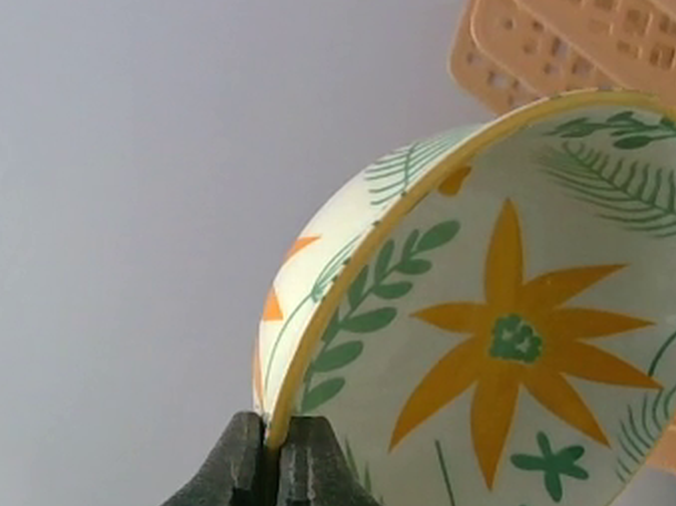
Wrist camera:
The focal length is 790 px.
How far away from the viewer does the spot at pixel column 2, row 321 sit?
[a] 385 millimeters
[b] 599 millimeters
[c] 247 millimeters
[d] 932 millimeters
[b] 599 millimeters
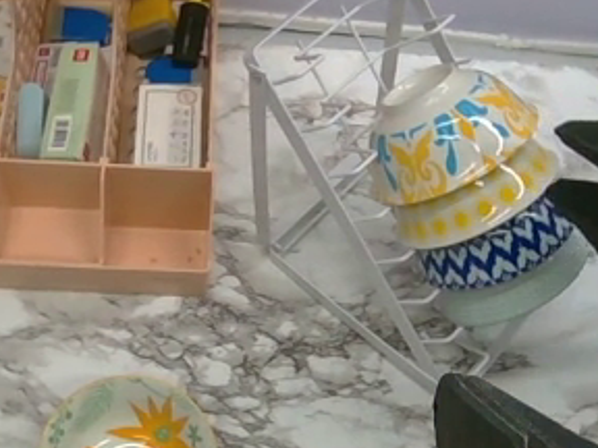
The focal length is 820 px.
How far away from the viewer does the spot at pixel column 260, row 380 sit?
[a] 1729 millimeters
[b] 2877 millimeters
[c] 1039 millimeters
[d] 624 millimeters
[d] 624 millimeters
